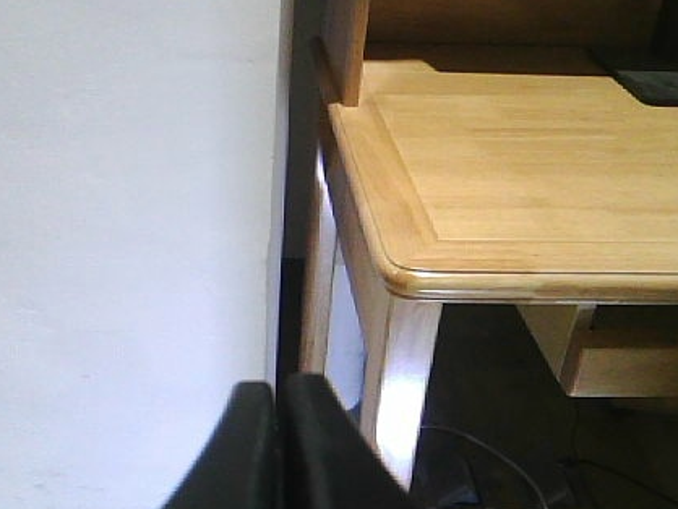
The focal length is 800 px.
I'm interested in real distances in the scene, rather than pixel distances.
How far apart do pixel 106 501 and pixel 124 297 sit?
0.32 metres

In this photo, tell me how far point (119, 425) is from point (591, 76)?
0.67m

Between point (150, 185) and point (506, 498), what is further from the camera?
point (506, 498)

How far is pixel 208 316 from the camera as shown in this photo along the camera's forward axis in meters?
0.88

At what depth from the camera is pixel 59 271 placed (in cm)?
83.0

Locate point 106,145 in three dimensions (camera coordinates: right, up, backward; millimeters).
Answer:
(-225, 106, -763)

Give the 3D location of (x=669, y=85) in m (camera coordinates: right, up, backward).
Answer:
(0.344, 0.178, -0.873)

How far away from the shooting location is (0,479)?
0.97 meters

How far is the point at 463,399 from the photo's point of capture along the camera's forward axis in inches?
60.91

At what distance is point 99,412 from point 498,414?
827mm

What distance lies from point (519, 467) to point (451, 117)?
2.731 ft

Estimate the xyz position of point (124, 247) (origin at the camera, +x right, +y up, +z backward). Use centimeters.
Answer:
(-22.4, 0.7, -82.4)

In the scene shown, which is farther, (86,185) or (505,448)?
(505,448)

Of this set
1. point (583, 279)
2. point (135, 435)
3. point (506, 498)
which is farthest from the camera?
point (506, 498)

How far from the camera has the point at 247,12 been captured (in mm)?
712

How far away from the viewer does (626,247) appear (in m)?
0.58

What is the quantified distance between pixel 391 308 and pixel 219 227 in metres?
0.31

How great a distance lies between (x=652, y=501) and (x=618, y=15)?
2.687 ft

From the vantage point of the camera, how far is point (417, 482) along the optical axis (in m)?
1.36

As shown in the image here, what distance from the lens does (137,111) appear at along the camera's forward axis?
74.9 centimetres

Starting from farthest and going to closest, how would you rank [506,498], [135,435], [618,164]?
[506,498] → [135,435] → [618,164]

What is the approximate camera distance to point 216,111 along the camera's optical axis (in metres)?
0.76

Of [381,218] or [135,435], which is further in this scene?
[135,435]
